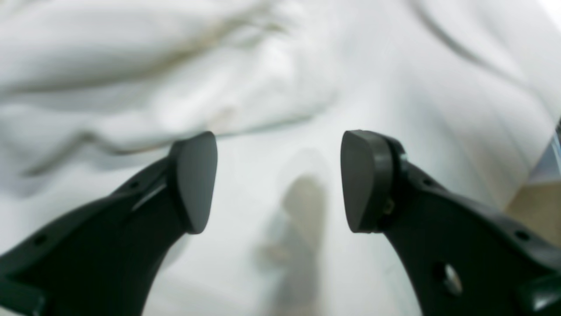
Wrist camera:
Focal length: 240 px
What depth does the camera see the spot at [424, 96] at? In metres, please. 0.162 metres
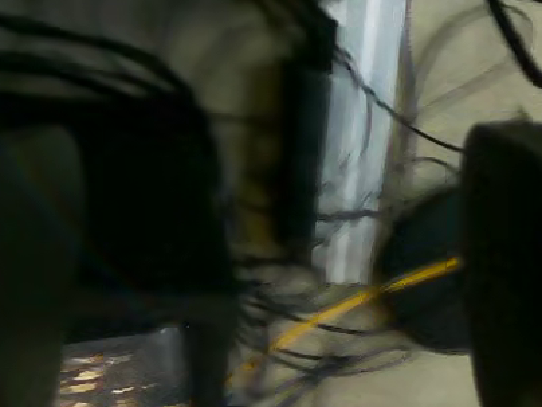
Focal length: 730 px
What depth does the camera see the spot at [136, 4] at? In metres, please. 0.745 metres
